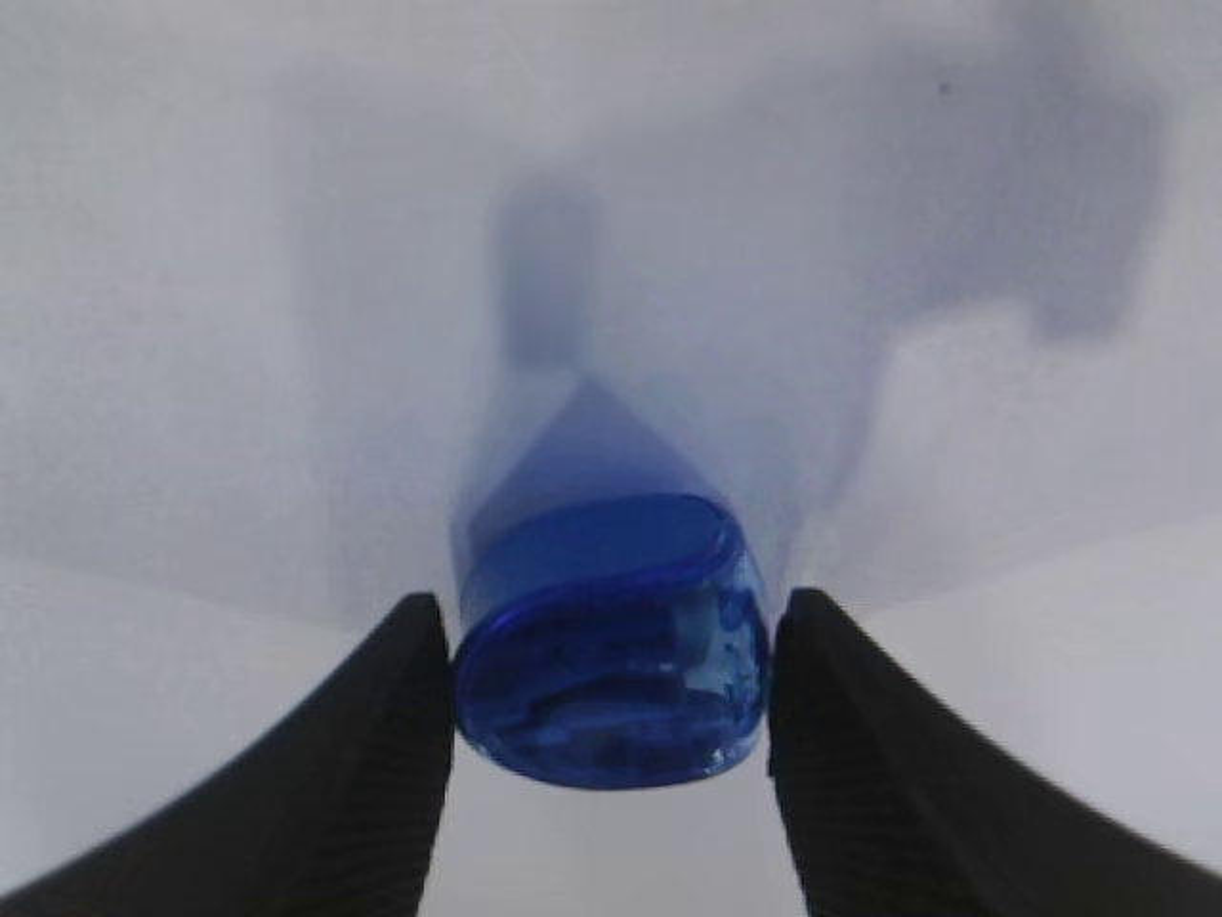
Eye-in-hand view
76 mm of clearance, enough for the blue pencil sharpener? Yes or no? yes
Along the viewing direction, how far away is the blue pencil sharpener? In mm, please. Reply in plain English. 112 mm or so.
